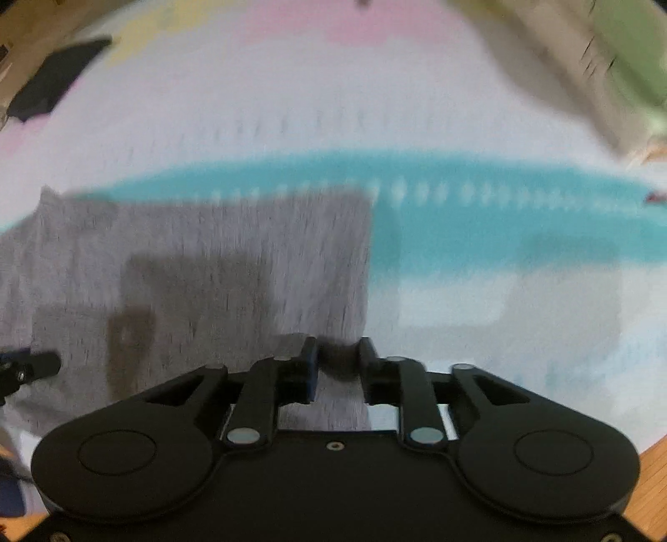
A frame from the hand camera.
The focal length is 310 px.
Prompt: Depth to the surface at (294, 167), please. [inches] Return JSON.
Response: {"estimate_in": 9.1}

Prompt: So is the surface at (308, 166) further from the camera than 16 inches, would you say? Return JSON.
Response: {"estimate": false}

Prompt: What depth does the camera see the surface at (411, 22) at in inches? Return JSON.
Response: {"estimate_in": 12.5}

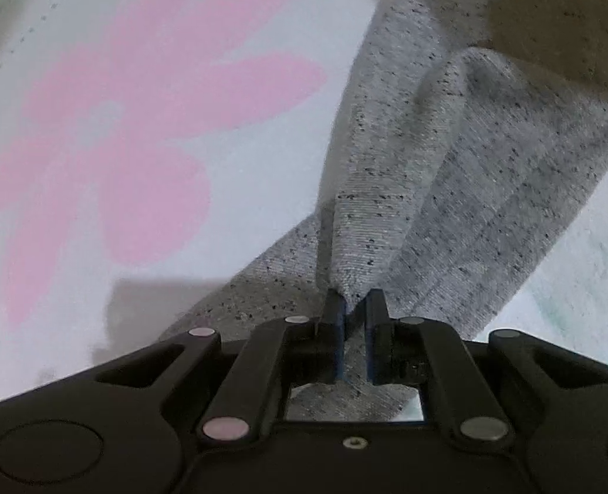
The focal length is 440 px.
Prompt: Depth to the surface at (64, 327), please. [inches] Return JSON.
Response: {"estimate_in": 9.7}

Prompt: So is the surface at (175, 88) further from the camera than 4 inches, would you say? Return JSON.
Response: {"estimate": true}

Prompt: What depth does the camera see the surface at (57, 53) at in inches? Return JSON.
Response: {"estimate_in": 12.4}

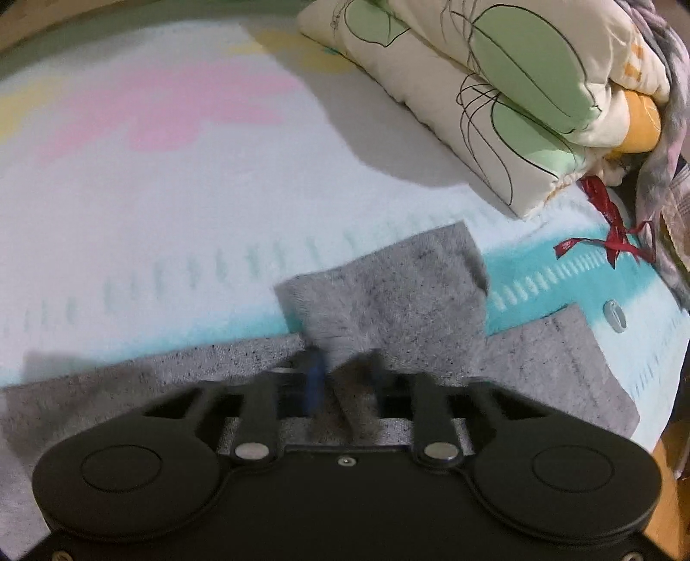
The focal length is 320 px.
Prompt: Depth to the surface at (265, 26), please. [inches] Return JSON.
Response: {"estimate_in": 19.0}

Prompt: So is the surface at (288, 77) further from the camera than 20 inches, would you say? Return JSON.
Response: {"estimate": false}

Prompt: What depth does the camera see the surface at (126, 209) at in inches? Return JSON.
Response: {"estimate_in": 8.3}

